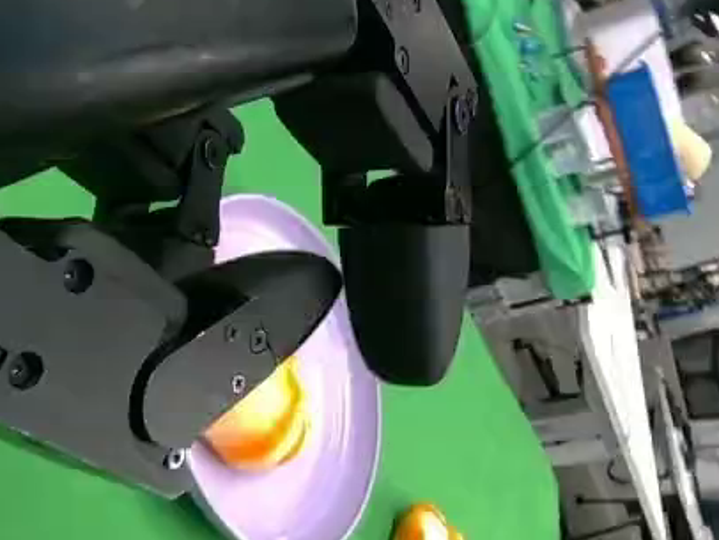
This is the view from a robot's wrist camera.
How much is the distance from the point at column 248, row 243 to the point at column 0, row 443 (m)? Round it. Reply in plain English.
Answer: The point at column 0, row 443 lies at a distance from the point at column 248, row 243 of about 0.18 metres.
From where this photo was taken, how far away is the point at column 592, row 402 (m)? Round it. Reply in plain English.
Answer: In camera coordinates, the point at column 592, row 402 has a depth of 1.35 metres.
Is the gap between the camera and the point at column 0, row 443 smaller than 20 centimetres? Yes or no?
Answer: no
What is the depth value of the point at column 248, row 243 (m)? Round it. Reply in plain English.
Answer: Looking through the camera, the point at column 248, row 243 is about 0.40 metres away.
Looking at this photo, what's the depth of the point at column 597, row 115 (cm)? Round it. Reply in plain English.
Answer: From where the picture was taken, the point at column 597, row 115 is about 107 centimetres away.
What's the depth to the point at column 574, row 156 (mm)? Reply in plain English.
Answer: The distance between the lens and the point at column 574, row 156 is 1027 millimetres.
